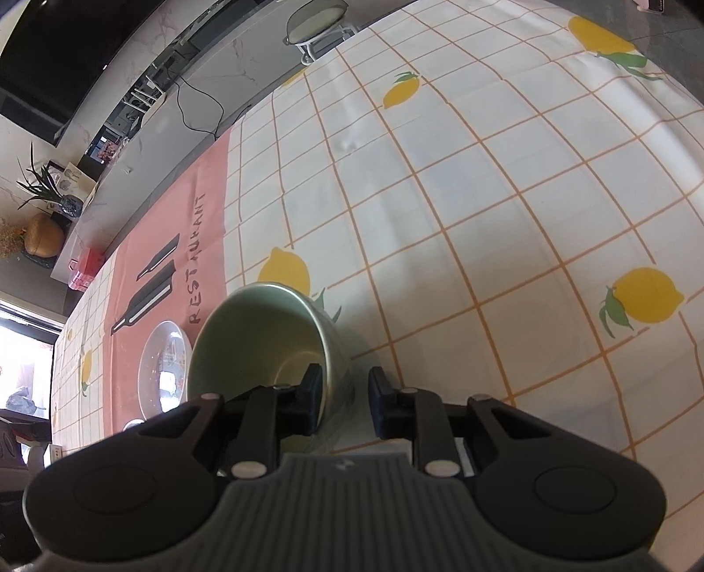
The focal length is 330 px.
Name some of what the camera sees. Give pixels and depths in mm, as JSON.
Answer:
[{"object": "bowl", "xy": [255, 343], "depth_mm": 171}]

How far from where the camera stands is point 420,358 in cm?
16.3

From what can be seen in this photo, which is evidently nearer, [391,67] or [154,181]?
[391,67]

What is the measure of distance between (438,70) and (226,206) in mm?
233

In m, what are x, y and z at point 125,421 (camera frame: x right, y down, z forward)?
(-0.254, 0.144, 0.297)

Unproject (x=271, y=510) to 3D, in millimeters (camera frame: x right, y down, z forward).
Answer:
(-12, 35, 45)

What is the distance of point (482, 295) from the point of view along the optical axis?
156 millimetres

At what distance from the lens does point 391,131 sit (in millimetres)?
223

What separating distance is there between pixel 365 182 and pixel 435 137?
58mm

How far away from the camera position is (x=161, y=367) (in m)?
0.274

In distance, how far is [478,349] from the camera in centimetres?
14.9

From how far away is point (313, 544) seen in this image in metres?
0.038

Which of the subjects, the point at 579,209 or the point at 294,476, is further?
the point at 579,209

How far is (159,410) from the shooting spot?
0.256 m

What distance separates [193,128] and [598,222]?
1.723 m

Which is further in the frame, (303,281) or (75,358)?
(75,358)

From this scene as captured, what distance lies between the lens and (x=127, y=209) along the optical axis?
5.326 feet

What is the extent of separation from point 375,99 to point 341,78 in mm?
76
